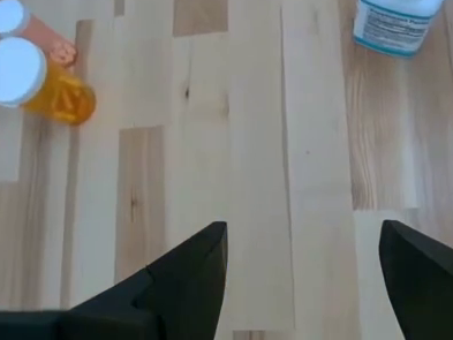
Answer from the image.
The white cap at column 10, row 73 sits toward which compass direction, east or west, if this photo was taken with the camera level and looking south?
east
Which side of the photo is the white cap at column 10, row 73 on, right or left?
left
